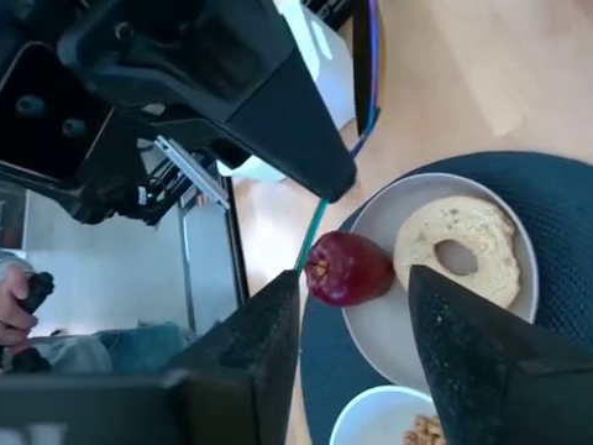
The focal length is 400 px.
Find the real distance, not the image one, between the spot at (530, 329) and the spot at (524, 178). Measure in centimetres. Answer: approximately 28.2 cm
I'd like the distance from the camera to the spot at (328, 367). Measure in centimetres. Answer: approximately 43.5 cm
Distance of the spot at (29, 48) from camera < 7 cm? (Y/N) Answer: N
